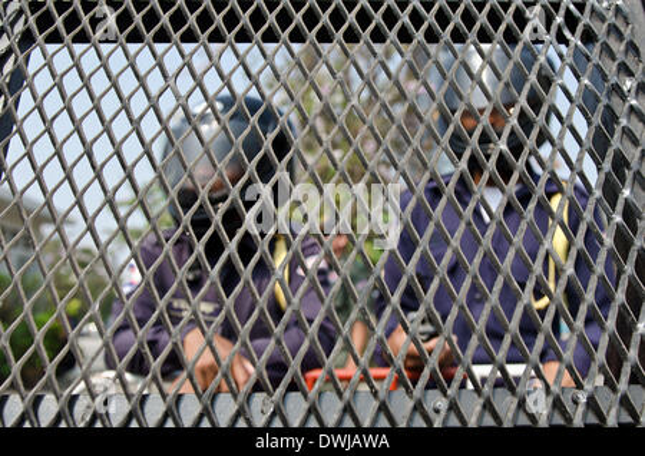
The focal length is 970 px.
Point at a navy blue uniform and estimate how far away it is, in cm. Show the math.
Pixel: (509, 291)
Edge pixels: (400, 248), (607, 306)
Size in the image = √((607 − 400)² + (306 − 248)²) = 215 px
True size ≈ 55.3 cm
Distance from the camera = focal length × true size / size in the image = 970 × 55.3 / 215 = 249.5 cm
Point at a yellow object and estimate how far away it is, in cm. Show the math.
Pixel: (559, 250)
Edge pixels: (545, 307), (561, 194)
Size in the image = √((561 − 545)² + (307 − 194)²) = 114 px
True size ≈ 28.8 cm
Distance from the camera = focal length × true size / size in the image = 970 × 28.8 / 114 = 245.1 cm
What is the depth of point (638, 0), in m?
1.855
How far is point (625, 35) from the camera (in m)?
1.839
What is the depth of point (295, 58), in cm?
179.8
